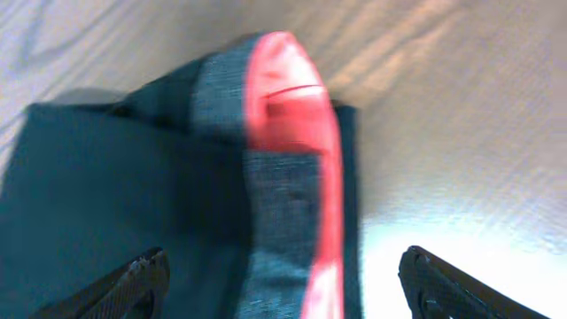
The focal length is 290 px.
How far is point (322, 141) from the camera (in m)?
0.164
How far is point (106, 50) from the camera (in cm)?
23.4
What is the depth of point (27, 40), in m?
0.251
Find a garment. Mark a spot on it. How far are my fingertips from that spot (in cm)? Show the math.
Where the fingertips would meet: pixel (283, 261), depth ≈ 9.5 cm
Garment: pixel (191, 169), depth ≈ 17.1 cm
Ahead = object depth − fingertip depth = 17.1 − 9.5 = 7.6 cm
Right of the fingertips ≈ -5.5 cm
Down from the fingertips ≈ -2.8 cm
Straight-line distance = √(ahead² + right² + down²) = √(7.6² + (-5.5)² + (-2.8)²) = 9.8 cm
